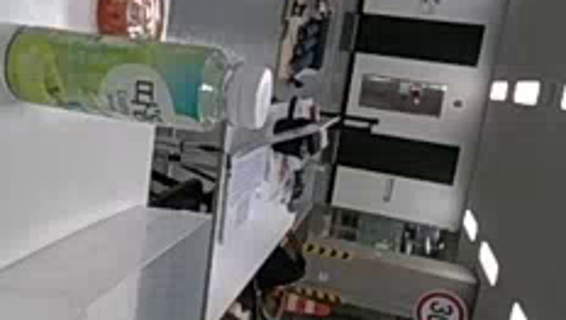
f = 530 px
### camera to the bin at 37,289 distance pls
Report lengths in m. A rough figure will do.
~0.36 metres

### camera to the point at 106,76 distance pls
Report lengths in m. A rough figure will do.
~0.33 metres

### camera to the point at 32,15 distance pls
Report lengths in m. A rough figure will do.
~0.37 metres

